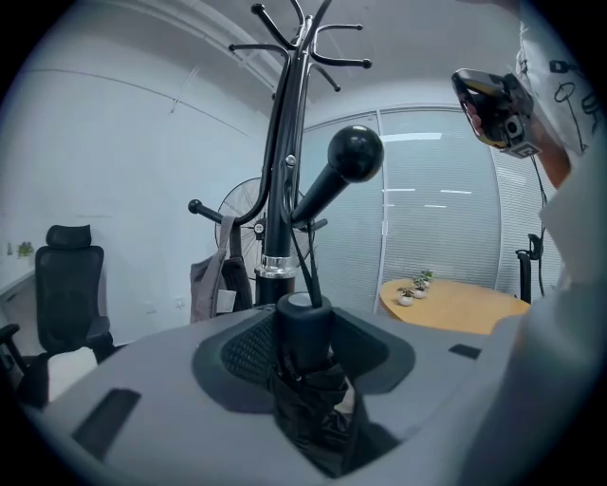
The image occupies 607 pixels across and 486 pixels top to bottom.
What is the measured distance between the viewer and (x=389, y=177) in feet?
3.678

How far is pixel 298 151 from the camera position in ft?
0.516

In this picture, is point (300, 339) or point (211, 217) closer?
point (300, 339)

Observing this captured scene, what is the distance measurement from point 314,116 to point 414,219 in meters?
1.697

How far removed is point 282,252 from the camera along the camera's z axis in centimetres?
16.3

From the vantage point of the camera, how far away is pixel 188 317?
994mm

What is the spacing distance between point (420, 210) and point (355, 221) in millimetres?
596

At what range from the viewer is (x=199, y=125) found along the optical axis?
0.935 meters

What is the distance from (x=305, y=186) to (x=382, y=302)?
1.375 m

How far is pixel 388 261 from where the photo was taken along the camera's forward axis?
3.794 ft

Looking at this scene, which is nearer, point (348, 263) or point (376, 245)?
point (376, 245)

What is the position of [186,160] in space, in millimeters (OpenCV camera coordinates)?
(-1007, -694, 922)

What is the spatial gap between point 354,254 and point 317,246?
396mm

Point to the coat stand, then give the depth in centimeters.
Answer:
(278, 189), 15.3 centimeters

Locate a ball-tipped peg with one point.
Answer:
(355,153)

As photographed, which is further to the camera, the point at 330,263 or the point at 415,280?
the point at 330,263

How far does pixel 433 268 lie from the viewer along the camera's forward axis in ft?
3.132

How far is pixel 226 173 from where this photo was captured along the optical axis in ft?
4.145

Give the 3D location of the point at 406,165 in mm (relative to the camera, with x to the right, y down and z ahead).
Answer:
(930, -689, 1038)
